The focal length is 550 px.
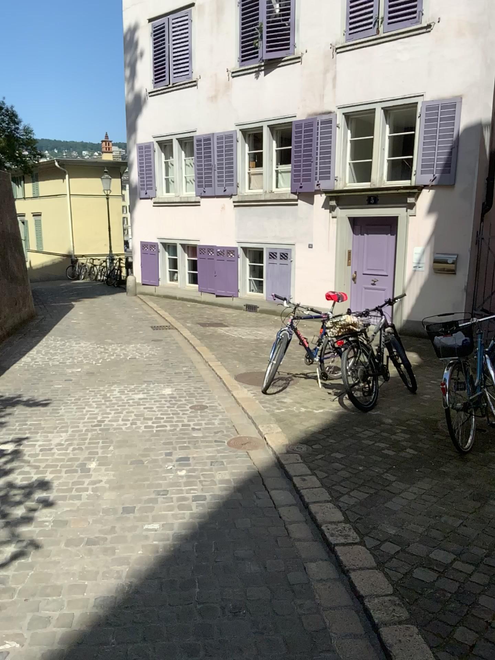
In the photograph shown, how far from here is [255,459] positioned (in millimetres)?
3900

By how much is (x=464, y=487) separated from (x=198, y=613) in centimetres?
197

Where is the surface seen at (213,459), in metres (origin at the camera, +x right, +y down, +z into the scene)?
(-0.24, 0.93, 3.91)

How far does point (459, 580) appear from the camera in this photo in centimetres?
249

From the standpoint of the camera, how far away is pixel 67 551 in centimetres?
271

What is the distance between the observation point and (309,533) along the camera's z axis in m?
2.92

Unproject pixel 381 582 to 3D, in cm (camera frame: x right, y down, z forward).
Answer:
(59, 113, 245)

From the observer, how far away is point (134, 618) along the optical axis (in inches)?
88.0

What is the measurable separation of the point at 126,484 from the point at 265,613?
1.48m

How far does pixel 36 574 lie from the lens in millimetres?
2514

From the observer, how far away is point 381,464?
12.5 feet

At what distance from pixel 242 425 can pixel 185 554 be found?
1.89m

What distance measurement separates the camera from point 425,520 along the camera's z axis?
9.96 feet

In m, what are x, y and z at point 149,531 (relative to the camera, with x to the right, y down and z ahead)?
(-0.53, 1.08, 2.93)

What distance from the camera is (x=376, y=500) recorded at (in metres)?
3.27
